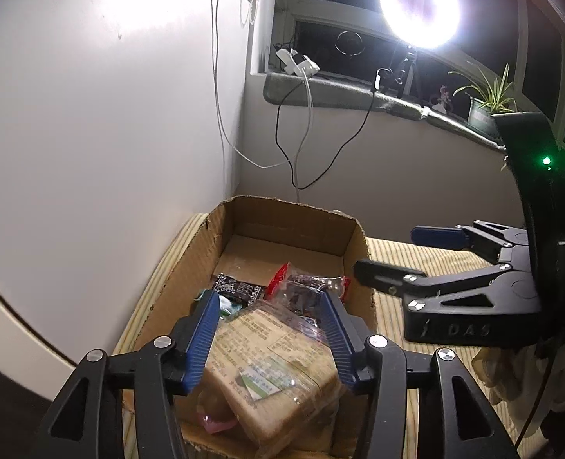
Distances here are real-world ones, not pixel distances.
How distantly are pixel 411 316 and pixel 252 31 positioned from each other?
63.6cm

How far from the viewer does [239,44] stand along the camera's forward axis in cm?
40.3

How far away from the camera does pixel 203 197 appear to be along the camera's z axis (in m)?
0.42

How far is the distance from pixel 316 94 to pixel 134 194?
19.33 inches

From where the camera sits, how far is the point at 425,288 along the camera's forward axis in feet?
0.34

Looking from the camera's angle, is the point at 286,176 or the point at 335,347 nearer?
the point at 335,347

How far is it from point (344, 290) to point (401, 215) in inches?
22.57

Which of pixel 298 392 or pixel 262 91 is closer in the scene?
pixel 298 392

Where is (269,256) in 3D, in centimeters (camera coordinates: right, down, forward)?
(-1.6, 3.3, 30.0)

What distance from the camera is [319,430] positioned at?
14.8 cm

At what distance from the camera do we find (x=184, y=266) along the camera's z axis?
208 millimetres

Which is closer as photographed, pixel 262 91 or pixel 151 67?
pixel 151 67

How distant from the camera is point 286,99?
1.748 feet

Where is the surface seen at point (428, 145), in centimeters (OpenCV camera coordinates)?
(41.2, -23.6, 55.9)

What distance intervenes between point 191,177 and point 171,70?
0.17 meters

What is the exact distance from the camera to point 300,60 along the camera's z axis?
1.818 ft

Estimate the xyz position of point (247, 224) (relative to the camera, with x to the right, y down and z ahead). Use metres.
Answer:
(-0.047, -0.007, 0.318)

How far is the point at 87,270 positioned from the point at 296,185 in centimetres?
59.4

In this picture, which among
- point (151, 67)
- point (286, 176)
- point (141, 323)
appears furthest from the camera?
point (286, 176)

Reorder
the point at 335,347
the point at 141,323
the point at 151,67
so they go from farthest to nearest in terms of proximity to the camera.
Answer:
the point at 141,323
the point at 151,67
the point at 335,347

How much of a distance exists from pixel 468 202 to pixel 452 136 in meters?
0.26

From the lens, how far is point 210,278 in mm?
260

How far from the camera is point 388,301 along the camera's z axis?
0.27 m
